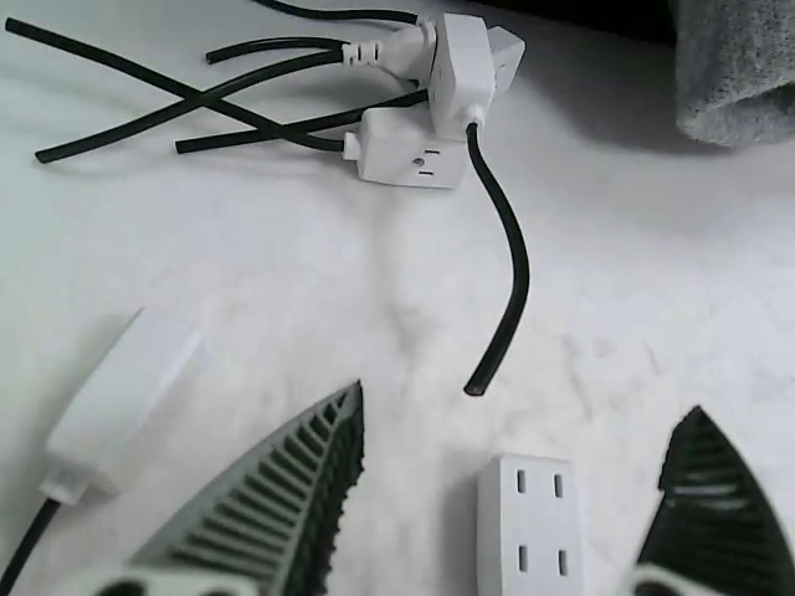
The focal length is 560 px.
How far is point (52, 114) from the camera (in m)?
0.243
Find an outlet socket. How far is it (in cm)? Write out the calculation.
Location: (528, 535)
Opposite edges: (477, 525), (580, 525)
Apparent size = 580 - 477 = 103 px
Actual size: about 3.1 cm
Distance from the camera = focal length * actual size / apparent size = 560 * 3.1 / 103 = 16.9 cm
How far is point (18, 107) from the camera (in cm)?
24.1
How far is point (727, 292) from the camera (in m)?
0.260
